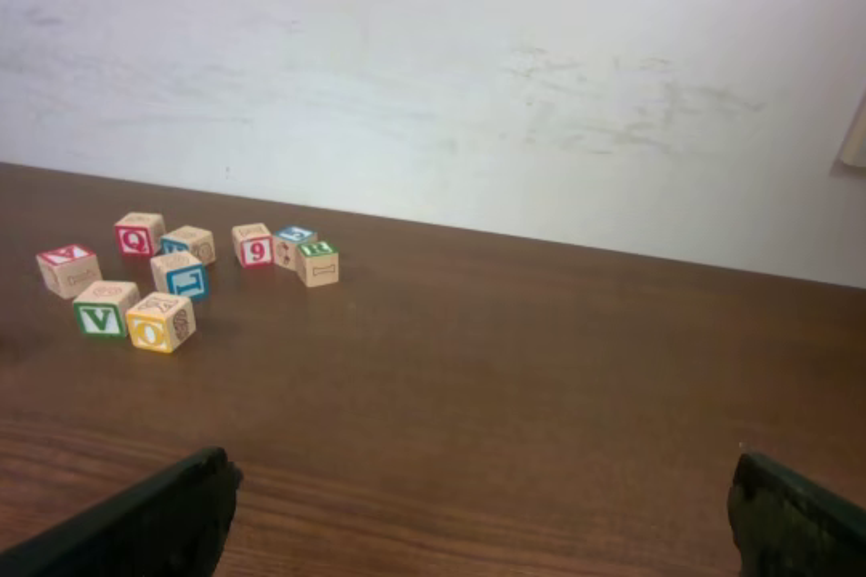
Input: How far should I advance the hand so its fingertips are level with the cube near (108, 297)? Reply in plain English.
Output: The remaining forward travel before the fingers are even with the cube near (108, 297) is 26.2 cm.
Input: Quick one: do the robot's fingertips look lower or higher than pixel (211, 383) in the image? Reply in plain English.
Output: In the image, the robot's fingertips appear lower than pixel (211, 383).
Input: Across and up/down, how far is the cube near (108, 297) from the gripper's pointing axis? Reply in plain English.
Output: The sideways and vertical offset from the gripper's axis to the cube near (108, 297) is 27.0 cm to the left and 9.0 cm down.
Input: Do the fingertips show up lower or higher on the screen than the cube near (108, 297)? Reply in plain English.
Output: In the image, the fingertips appear lower than the cube near (108, 297).
